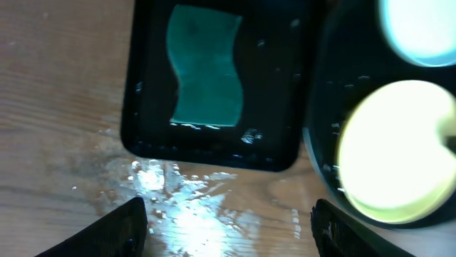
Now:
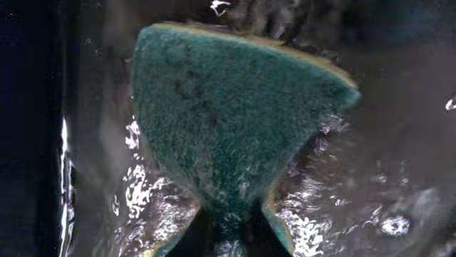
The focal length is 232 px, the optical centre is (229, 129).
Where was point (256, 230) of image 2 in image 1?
on the gripper
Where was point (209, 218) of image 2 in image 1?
on the gripper
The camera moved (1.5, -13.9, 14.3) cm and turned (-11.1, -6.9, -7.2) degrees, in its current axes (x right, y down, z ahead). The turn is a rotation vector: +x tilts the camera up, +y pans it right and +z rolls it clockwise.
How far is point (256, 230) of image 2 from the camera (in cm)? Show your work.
In image 1: it moves with the camera, so can't triangulate
Depth by eye ≈ 6.7 cm
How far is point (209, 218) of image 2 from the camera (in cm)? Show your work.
In image 1: it moves with the camera, so can't triangulate
Depth by eye ≈ 7.5 cm
